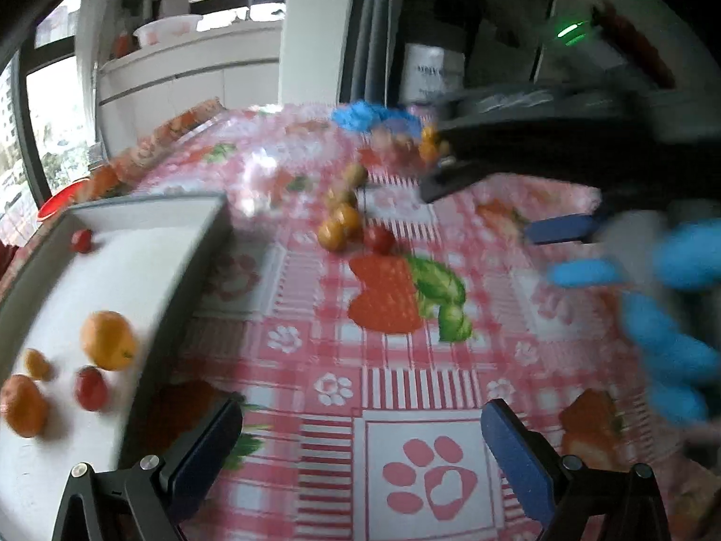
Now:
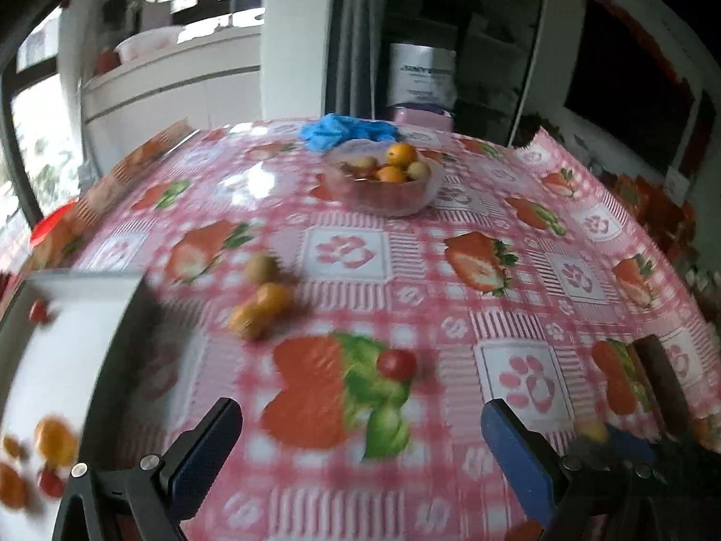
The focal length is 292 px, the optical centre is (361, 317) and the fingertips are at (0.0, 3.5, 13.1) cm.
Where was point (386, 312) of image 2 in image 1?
[438, 243]
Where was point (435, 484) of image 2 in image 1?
[498, 365]
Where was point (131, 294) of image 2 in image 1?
[212, 209]
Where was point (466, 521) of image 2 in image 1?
[526, 399]
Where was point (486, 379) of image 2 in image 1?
[520, 296]
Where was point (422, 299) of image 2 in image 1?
[463, 238]
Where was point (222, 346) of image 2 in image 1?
[302, 257]
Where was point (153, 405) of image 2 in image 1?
[232, 303]
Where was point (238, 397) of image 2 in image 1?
[325, 293]
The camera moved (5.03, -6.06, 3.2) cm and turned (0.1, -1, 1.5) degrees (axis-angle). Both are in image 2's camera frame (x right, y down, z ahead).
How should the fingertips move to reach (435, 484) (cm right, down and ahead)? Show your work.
In image 1: (498, 365)
Lens distortion: too large to triangulate
Depth by eye ~ 13.4 cm
Right of the camera ~ 4.0 cm
Down from the camera ~ 8.9 cm
From the fingertips = (right, down, depth) - fingertips = (4.0, 8.9, 13.4) - (0.0, 3.5, 13.1) = (4.0, 5.4, 0.3) cm
Between the fingers? no
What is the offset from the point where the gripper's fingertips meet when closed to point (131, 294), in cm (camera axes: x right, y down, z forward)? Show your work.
In image 1: (212, 209)
Lens distortion: too large to triangulate
Depth by eye ~ 14.9 cm
Right of the camera ~ -15.3 cm
Down from the camera ~ -1.5 cm
From the fingertips = (right, down, depth) - fingertips = (-15.3, -1.5, 14.9) - (0.0, 3.5, 13.1) = (-15.3, -5.0, 1.8) cm
Between the fingers? no
